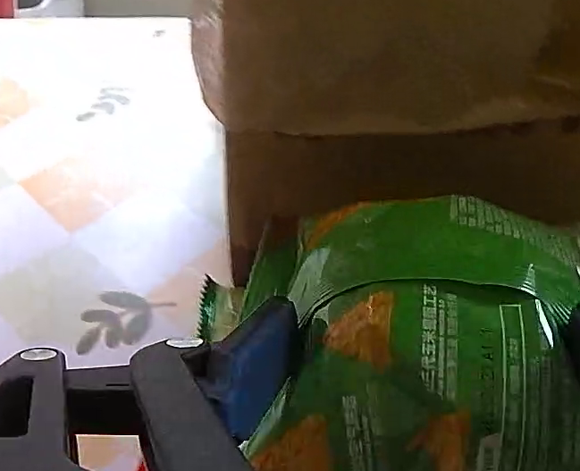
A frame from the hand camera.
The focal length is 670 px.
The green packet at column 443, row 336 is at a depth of 122 mm.
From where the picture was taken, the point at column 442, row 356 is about 119 mm away.
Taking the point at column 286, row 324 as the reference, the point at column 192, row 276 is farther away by 168 mm.
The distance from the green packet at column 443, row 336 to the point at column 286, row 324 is 32 mm.
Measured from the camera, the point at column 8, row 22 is 484 mm away.
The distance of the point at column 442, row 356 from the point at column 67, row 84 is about 363 mm.
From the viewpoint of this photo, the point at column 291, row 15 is 195 mm away.
